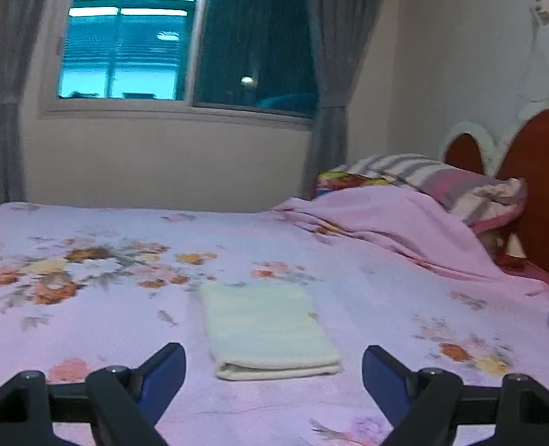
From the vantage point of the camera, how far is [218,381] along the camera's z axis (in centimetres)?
47.5

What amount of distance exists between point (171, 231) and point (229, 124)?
1174 mm

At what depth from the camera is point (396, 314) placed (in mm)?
740

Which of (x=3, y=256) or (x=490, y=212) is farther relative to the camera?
(x=490, y=212)

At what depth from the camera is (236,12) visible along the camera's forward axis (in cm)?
214.0

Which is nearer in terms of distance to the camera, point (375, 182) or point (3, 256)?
point (3, 256)

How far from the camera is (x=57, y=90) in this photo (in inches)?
76.15

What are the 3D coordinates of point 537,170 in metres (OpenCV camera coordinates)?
(0.899, -0.204, 1.123)

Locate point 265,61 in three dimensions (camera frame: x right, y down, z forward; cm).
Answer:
(-5.2, -98.0, 223.3)

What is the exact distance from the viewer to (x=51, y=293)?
2.147 ft

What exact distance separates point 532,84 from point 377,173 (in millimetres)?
734

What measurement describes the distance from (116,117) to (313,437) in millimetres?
2054

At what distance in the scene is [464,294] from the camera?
2.917 feet

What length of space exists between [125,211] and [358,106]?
5.153 feet

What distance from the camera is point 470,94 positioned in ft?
5.186

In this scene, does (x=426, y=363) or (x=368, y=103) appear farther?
(x=368, y=103)

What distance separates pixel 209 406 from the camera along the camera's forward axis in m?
0.422
